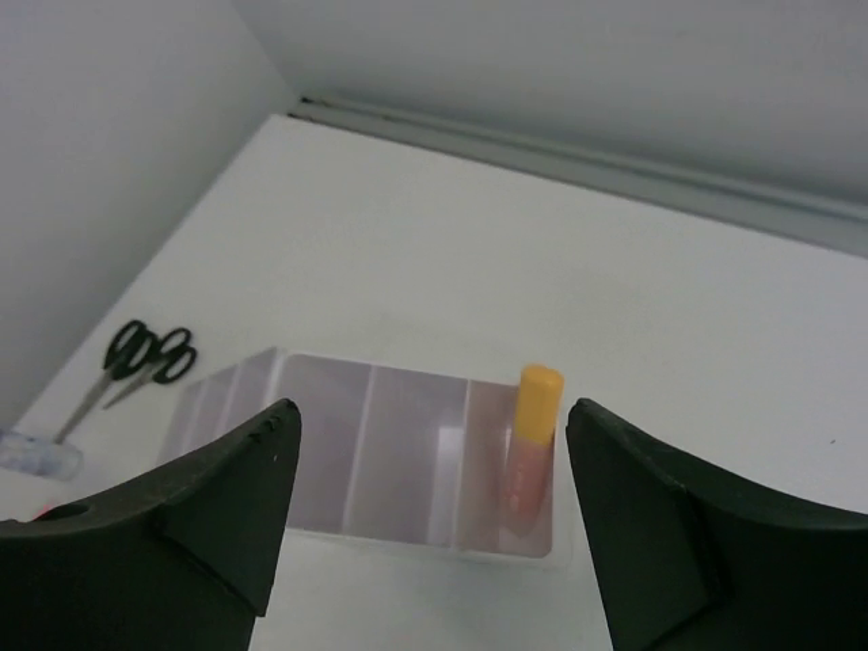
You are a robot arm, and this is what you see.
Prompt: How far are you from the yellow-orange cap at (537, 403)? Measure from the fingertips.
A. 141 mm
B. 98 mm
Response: A

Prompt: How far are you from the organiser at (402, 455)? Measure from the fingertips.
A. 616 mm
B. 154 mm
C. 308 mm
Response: B

